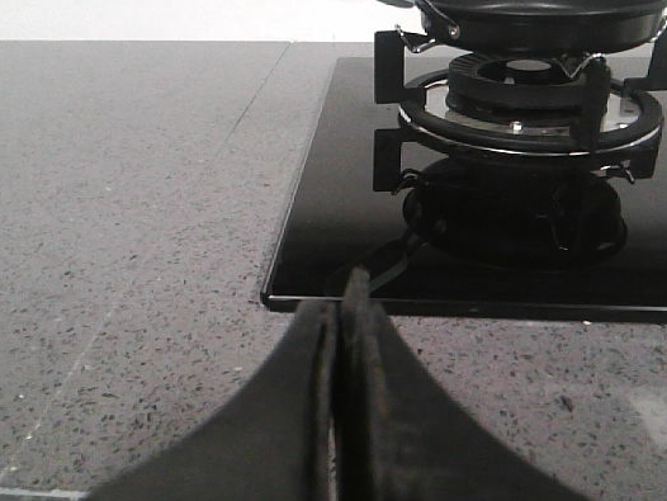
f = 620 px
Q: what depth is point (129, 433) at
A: About 20 cm
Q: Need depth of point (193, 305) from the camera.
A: About 26 cm
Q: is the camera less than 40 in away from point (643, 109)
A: Yep
